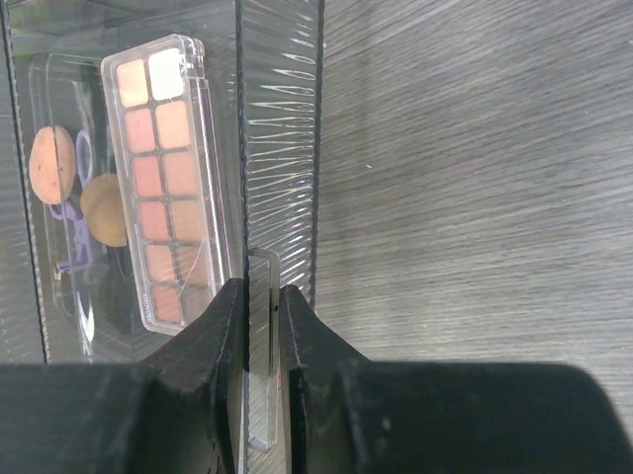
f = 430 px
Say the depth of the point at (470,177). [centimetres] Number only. 19.3
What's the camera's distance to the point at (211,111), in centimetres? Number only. 18.0
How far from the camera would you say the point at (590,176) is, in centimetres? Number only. 17.4
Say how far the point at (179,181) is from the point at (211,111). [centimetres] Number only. 3.4
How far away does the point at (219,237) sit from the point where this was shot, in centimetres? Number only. 18.7
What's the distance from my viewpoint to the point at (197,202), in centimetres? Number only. 18.7
